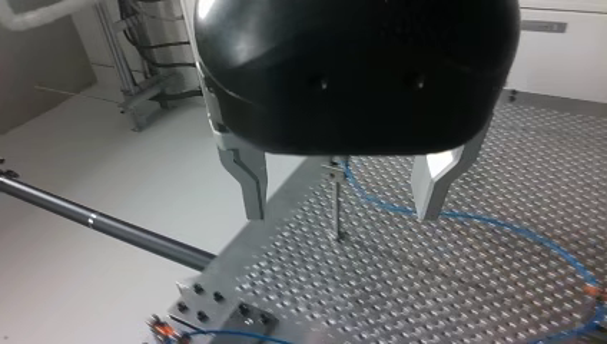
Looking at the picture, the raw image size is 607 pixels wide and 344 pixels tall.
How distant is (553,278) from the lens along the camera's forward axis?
51.8 cm

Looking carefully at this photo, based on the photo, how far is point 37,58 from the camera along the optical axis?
2.38 m

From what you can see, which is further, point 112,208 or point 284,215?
point 112,208

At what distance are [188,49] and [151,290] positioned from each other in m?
1.23

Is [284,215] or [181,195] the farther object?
[181,195]

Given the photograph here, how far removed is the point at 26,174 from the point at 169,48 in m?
0.89

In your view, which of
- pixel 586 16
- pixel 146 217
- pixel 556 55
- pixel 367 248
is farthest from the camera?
pixel 146 217

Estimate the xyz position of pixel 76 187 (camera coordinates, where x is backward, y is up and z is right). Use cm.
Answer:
(-190.3, -0.7, -101.0)

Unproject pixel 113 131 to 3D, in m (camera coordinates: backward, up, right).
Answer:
(-2.247, 0.280, -1.001)

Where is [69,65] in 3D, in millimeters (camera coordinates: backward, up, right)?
(-2549, 702, -1395)

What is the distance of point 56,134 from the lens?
2.28 metres

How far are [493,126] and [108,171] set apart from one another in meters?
1.71

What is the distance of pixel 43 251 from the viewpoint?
1.65m

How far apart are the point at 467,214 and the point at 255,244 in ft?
0.96

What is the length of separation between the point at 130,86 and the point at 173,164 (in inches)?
19.00

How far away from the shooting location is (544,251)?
551mm

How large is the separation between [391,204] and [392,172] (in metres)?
0.08

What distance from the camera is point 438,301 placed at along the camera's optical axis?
1.665ft

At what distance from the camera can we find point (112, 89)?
2.64 meters

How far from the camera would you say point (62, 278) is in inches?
60.55

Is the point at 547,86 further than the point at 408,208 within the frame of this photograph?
Yes

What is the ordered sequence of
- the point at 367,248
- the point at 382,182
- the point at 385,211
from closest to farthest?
the point at 367,248
the point at 385,211
the point at 382,182

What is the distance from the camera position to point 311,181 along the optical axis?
27.48 inches
